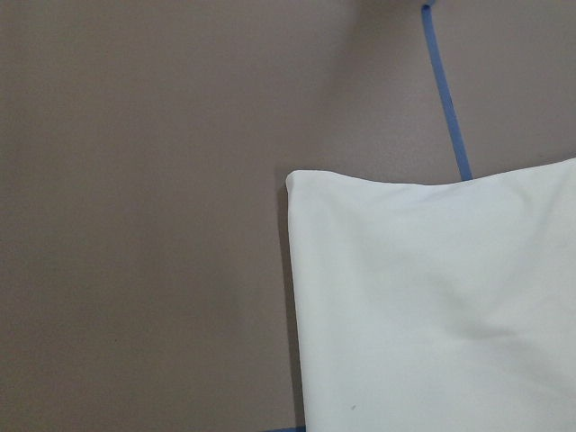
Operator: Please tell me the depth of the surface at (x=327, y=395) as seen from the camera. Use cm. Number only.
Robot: 25.8
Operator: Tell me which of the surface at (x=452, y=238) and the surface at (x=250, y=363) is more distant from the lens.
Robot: surface at (x=452, y=238)
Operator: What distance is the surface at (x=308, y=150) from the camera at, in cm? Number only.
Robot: 32.2
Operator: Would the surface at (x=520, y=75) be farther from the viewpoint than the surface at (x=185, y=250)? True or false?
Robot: True.
